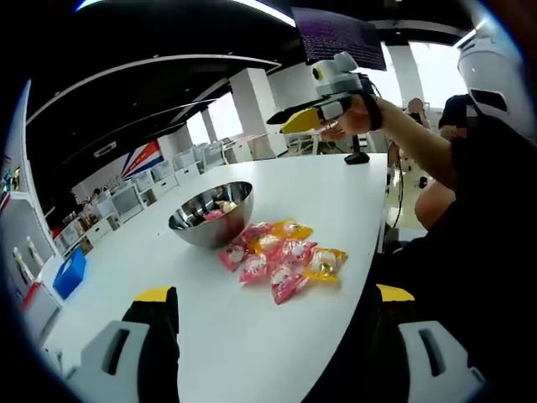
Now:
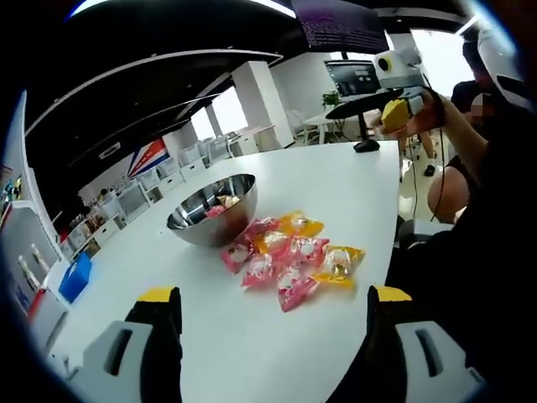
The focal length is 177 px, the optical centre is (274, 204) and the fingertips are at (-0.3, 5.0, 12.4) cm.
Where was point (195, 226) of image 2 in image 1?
[195, 228]
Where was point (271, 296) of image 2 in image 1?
[265, 291]
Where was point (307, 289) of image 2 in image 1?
[297, 284]
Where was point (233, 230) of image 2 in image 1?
[231, 233]
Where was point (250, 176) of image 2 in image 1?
[247, 184]
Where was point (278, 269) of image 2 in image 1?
[272, 267]
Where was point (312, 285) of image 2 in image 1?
[301, 280]
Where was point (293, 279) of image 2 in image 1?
[285, 275]
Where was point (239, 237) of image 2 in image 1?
[236, 239]
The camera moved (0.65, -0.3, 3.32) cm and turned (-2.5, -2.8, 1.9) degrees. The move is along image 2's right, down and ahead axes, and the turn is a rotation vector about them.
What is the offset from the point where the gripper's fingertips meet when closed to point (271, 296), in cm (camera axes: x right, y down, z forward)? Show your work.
Match in image 1: (265, 291)
Lens distortion: too large to triangulate
Depth ≈ 20.3 cm
Right of the camera ≈ -0.4 cm
Down from the camera ≈ 11.7 cm
From the fingertips = (right, down, depth) − fingertips = (-0.4, 11.7, 20.3) − (-0.3, 5.0, 12.4) = (-0.1, 6.7, 7.9) cm
Between the fingers? no
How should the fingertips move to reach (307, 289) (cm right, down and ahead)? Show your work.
Match in image 1: (297, 284)
Lens distortion: too large to triangulate
Depth ≈ 18.3 cm
Right of the camera ≈ 3.7 cm
Down from the camera ≈ 9.6 cm
From the fingertips = (right, down, depth) − fingertips = (3.7, 9.6, 18.3) − (-0.3, 5.0, 12.4) = (4.0, 4.6, 5.9) cm
Between the fingers? no
